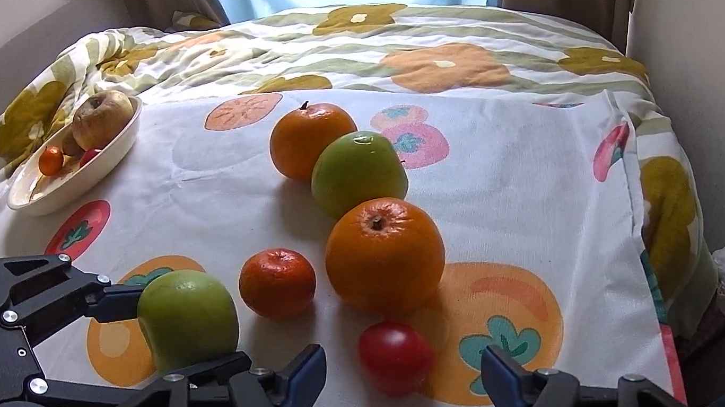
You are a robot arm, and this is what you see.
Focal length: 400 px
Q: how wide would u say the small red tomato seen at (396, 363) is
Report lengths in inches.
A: About 1.2 inches.
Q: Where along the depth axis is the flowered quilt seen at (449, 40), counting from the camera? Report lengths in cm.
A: It's 90.4 centimeters away.
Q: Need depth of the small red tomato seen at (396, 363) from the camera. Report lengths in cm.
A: I'd say 16.1 centimeters.
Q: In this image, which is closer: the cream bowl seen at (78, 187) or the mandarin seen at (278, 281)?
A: The mandarin, it seems.
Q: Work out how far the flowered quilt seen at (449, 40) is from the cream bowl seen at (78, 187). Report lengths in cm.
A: I get 90.8 centimeters.
